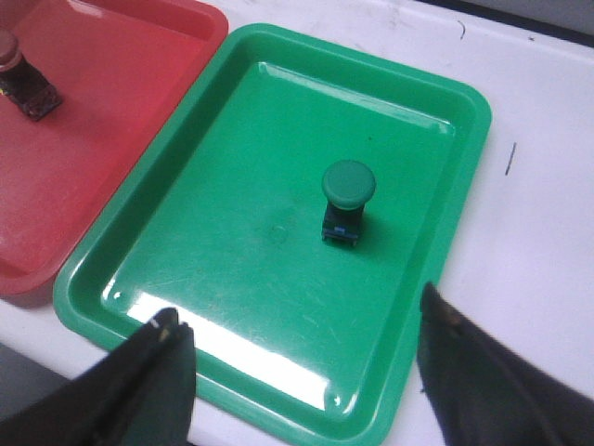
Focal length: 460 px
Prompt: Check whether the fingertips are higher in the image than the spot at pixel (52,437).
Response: Yes

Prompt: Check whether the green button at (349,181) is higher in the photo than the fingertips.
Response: Yes

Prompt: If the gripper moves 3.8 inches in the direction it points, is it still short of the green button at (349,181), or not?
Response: Yes

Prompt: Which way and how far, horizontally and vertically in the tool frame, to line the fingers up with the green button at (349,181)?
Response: Right 1.3 inches / down 0.8 inches

